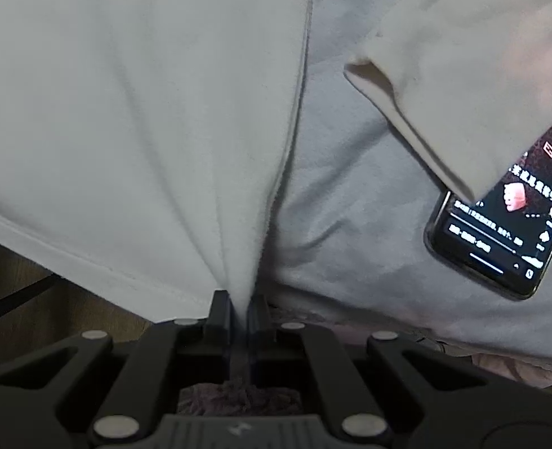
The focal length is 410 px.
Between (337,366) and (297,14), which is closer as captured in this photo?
(337,366)

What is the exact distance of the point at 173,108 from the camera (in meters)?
0.220

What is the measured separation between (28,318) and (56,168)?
0.987 m

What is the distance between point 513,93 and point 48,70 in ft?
0.934

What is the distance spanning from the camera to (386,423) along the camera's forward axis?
0.060 metres

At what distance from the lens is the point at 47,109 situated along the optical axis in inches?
8.82

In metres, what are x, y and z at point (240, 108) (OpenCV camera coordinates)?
(-0.018, -0.061, 0.215)

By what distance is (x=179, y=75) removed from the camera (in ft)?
0.721

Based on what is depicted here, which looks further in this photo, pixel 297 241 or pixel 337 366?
pixel 297 241

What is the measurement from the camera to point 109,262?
226mm

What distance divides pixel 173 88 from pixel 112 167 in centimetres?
5.6

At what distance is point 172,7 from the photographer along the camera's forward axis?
21.9cm

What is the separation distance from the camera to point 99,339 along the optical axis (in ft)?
0.272

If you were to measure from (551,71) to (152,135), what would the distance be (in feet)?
0.813

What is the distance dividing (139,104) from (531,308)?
0.260 metres

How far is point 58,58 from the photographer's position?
0.731ft

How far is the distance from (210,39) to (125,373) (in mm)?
198

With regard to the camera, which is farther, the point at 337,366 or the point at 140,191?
the point at 140,191

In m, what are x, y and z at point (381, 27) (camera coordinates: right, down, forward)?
(0.062, -0.111, 0.217)

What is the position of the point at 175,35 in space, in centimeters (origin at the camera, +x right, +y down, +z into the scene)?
(-5.6, -10.8, 22.0)

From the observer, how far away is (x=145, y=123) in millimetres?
222
